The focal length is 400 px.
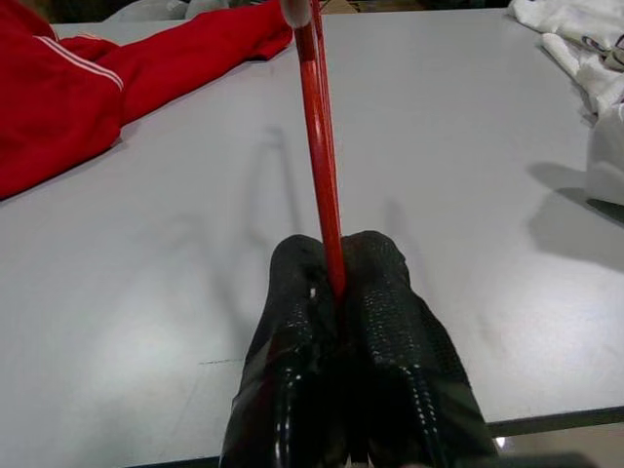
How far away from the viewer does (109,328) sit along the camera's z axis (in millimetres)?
191

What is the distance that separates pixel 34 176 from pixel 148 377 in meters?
0.209

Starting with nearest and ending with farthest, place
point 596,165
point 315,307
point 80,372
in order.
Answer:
point 315,307
point 80,372
point 596,165

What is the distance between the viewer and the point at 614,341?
0.636ft

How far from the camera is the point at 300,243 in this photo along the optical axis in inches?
3.33

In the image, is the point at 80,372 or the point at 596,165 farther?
the point at 596,165

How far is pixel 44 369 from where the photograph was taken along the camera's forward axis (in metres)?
0.173

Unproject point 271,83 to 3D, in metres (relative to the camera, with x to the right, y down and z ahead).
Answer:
(-0.044, -0.156, 0.420)

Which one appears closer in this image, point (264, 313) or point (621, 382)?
point (264, 313)

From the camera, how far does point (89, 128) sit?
319 millimetres

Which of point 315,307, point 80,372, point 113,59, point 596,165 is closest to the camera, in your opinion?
point 315,307

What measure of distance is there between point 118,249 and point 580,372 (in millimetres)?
249

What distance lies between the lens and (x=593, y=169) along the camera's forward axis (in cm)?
25.0

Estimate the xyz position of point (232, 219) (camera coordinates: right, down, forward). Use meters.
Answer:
(-0.050, -0.006, 0.249)

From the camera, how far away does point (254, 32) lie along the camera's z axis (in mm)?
483

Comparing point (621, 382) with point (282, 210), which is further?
point (282, 210)

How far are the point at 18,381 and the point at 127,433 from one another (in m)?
0.057

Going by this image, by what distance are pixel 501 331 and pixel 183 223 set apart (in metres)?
0.190

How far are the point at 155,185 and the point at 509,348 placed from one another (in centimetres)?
24.2

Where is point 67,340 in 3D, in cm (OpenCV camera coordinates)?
(-11.6, 5.3, 18.4)

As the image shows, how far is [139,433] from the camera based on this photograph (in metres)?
0.155

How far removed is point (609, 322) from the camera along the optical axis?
20.4cm

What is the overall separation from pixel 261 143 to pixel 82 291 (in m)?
0.171
